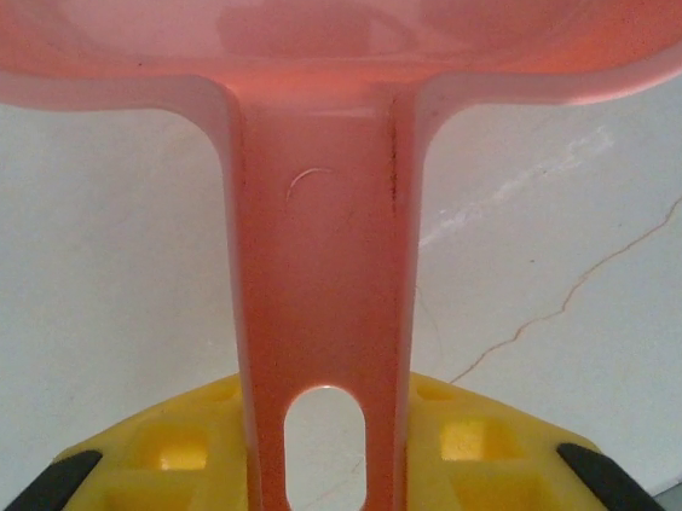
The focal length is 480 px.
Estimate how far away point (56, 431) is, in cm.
11.6
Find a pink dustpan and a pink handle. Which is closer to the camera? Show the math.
Pink dustpan: pixel (318, 51), depth ≈ 9.3 cm
Pink handle: pixel (324, 173), depth ≈ 6.8 cm
Compare the depths: 6.8 < 9.3
Closer: pink handle
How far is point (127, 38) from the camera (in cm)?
9.0
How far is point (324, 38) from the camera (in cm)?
9.3
